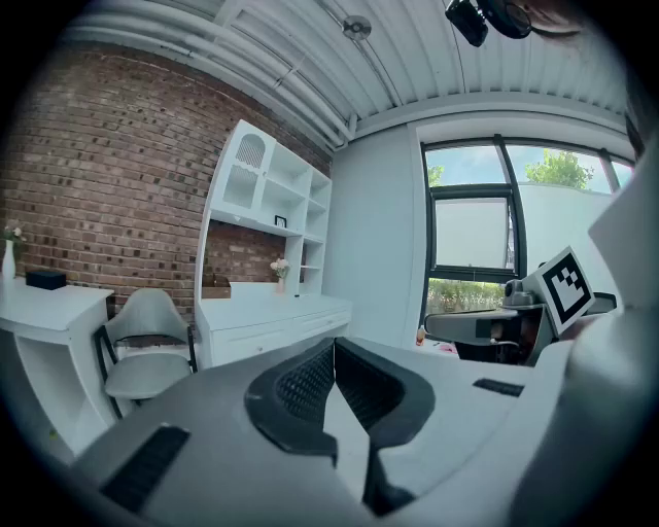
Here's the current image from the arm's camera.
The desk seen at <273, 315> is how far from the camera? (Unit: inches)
28.0 inches
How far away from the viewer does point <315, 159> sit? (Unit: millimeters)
1748 millimeters
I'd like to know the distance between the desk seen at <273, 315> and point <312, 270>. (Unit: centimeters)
83.5 centimeters
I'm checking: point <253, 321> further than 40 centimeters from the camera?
yes
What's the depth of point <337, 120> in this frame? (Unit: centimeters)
129.1 centimeters
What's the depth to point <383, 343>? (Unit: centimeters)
132.8 centimeters
